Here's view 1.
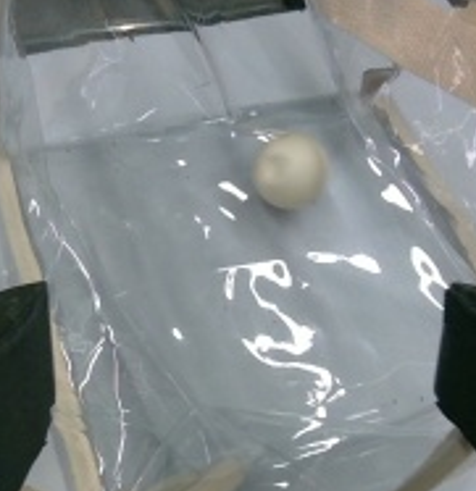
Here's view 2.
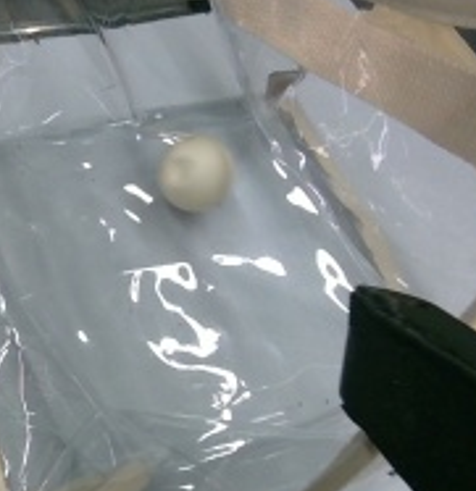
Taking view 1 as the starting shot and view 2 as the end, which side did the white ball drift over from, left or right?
right
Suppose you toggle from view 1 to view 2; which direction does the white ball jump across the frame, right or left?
left
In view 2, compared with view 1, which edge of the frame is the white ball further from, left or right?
right
